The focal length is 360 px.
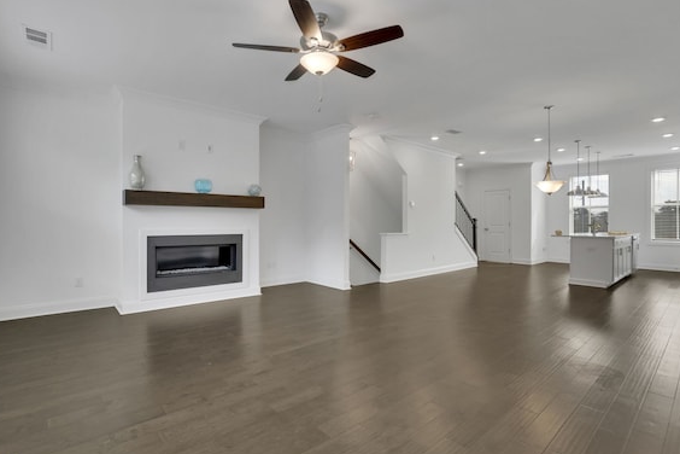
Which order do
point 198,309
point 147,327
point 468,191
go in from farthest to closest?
1. point 468,191
2. point 198,309
3. point 147,327

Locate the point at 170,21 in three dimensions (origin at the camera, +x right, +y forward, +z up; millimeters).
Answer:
(-1393, 2917, 1686)

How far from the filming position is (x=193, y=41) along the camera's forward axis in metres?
3.26

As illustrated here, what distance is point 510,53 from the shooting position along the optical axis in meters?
3.57

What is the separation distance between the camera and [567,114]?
557cm

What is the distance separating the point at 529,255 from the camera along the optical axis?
32.7ft

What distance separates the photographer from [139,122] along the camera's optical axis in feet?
15.0

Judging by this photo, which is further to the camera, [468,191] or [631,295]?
[468,191]

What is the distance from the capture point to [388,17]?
2.90 m

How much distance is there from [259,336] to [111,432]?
175 cm

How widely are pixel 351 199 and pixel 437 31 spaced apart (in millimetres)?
5276

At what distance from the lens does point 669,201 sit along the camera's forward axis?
8991 millimetres

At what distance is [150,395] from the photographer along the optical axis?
244 centimetres

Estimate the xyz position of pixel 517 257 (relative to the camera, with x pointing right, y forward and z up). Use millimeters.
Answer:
(4953, 10206, -861)

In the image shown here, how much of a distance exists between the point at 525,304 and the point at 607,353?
189 centimetres

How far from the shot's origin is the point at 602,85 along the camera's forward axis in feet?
14.4

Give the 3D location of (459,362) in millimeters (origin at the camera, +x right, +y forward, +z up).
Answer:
(1007, 3066, -1143)

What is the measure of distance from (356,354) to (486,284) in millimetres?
4512

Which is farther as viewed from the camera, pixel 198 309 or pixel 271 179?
pixel 271 179

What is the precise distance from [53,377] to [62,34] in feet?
9.48

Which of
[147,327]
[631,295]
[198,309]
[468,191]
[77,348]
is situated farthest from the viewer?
[468,191]

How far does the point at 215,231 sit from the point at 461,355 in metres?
3.71
